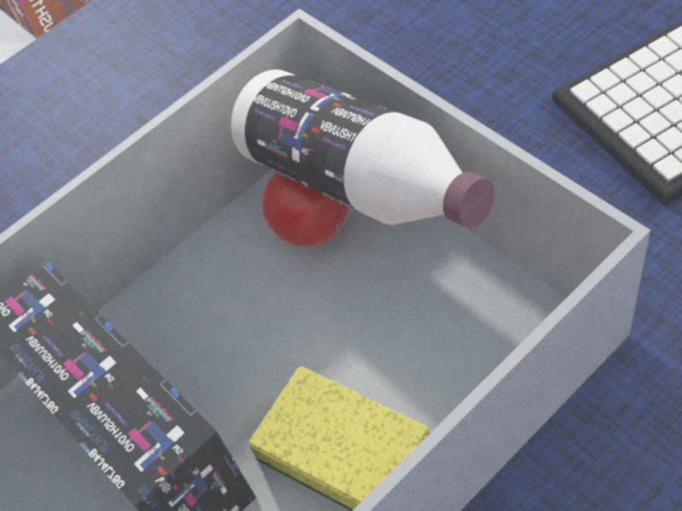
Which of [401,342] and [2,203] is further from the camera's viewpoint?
[2,203]

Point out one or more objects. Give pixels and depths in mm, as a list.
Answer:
- box [116,401]: 567 mm
- bottle [355,152]: 592 mm

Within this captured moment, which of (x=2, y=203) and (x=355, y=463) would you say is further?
(x=2, y=203)

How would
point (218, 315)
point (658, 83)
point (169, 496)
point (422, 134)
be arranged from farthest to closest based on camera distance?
point (658, 83)
point (218, 315)
point (422, 134)
point (169, 496)

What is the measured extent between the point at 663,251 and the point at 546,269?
89mm

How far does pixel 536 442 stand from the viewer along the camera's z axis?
0.629 meters

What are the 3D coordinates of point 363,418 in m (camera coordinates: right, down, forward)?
(0.014, 0.102, 0.624)

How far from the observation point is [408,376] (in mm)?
665

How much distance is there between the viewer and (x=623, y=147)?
73.4 cm

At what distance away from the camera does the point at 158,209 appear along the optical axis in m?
0.714

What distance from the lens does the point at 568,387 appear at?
2.063 feet

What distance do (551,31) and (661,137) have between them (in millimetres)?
154

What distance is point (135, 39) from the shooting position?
89.7 centimetres

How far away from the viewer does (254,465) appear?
0.644m

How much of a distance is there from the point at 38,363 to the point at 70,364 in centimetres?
2.0

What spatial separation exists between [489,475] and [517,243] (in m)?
0.163

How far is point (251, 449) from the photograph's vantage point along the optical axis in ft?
2.070

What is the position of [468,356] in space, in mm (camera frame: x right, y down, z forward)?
(86, 68, 667)
